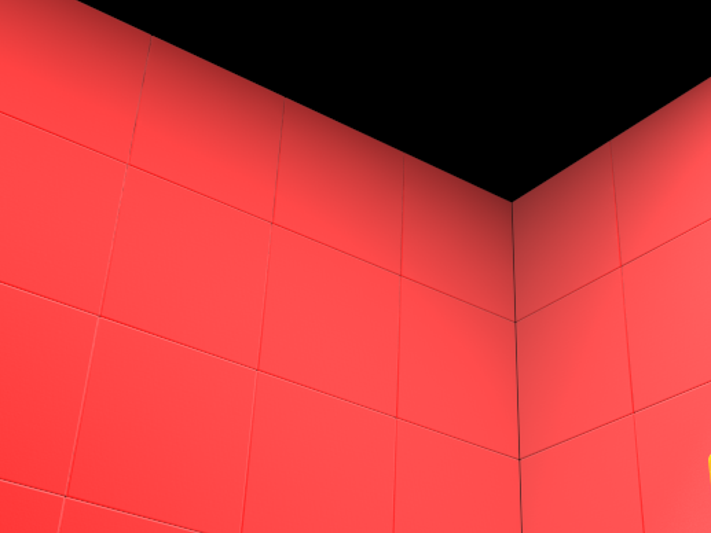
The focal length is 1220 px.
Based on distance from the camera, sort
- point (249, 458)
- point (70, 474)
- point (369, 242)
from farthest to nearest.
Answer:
point (369, 242)
point (249, 458)
point (70, 474)

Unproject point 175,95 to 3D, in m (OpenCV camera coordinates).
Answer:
(-0.56, -0.53, 3.75)

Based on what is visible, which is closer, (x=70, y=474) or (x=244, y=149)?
(x=70, y=474)

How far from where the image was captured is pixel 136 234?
346cm

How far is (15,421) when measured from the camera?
303 cm

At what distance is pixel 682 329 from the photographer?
3.59 m

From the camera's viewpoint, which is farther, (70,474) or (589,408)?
(589,408)

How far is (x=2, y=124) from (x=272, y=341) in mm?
991

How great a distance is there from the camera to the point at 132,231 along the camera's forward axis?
346 cm

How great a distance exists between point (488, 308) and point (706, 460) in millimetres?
1047

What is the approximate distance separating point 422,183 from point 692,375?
3.95 ft

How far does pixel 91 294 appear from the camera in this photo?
3296mm

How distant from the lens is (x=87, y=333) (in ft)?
10.6

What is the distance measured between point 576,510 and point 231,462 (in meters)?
1.08

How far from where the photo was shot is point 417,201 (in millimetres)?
4212

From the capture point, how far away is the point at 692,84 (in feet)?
12.8

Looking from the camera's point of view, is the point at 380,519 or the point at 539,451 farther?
the point at 539,451

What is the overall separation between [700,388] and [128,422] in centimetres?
158

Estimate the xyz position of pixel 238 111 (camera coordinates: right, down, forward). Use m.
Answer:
(-0.37, -0.50, 3.88)

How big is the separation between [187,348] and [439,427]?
0.90 metres

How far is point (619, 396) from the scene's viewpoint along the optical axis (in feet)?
12.2

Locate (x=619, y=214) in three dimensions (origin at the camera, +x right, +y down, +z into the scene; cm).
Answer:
(86, -17, 399)

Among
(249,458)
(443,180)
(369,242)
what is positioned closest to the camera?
(249,458)
